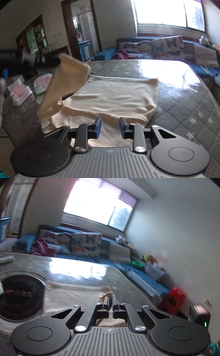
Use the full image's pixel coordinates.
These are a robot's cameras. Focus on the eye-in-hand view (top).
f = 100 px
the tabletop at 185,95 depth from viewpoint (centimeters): 26.1
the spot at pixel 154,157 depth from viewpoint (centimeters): 4.6
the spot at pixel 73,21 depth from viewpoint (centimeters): 199.7
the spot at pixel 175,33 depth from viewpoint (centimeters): 179.4
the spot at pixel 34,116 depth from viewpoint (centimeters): 28.8
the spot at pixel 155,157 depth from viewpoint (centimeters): 4.7
